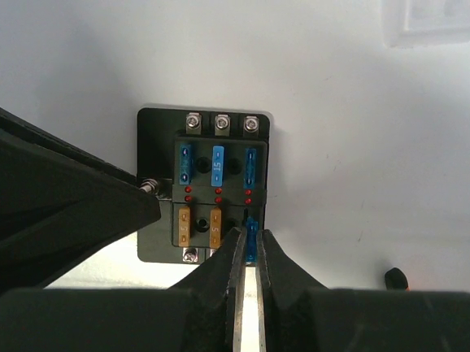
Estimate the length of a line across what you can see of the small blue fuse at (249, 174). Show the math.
Actual size ≈ 2.0 cm
Endpoints: (249, 189), (251, 148)
Size in pixels = √((251 − 249)² + (189 − 148)²) = 41 px
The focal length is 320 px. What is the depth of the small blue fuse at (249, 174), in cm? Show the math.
Depth = focal length × actual size / size in pixels = 320 × 2.0 / 41 = 15.6 cm
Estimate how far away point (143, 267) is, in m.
0.186
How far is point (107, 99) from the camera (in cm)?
17.1
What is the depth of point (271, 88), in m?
0.173
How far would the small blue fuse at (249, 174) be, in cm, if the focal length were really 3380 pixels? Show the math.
Depth = focal length × actual size / size in pixels = 3380 × 2.0 / 41 = 164.9 cm
